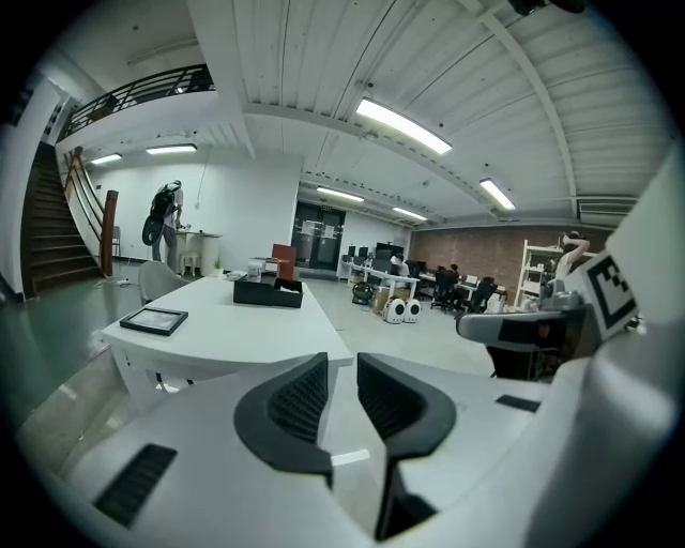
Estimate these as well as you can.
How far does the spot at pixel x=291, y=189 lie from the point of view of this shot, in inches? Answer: Depth: 120.8 in.
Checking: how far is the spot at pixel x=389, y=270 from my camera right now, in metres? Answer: The camera is 3.047 m from the spot at pixel x=389, y=270.
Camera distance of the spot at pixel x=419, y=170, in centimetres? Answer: About 270.9 cm.
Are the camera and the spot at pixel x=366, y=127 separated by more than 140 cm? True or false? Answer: True.
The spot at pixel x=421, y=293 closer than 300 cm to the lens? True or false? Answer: False.
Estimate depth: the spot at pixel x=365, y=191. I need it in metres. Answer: It's about 4.142 m away.
